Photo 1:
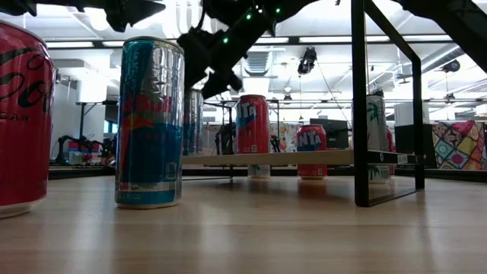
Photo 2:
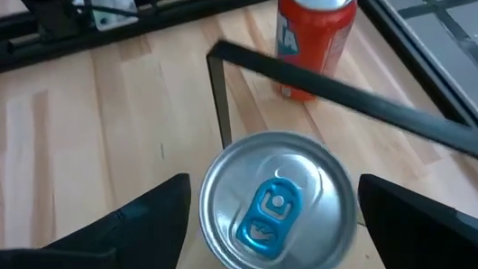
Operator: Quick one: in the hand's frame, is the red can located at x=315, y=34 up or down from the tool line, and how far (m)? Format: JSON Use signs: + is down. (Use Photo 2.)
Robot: {"down_m": -0.052}
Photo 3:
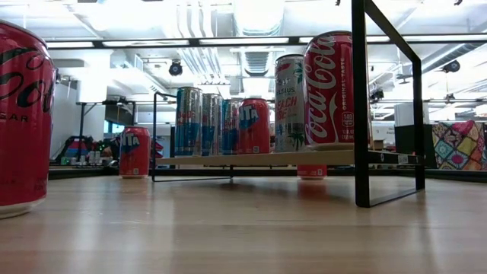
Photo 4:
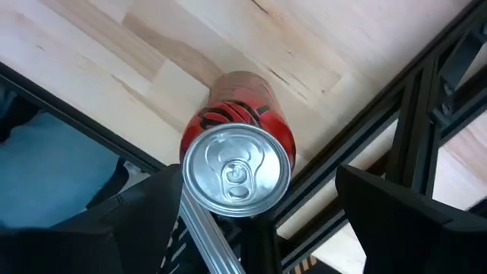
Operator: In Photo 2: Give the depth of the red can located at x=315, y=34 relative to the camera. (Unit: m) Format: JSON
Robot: {"estimate_m": 0.237}
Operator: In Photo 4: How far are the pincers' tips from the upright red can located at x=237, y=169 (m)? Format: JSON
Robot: {"estimate_m": 0.019}
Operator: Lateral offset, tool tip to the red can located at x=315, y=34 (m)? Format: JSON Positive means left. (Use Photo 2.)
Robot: {"left_m": -0.039}
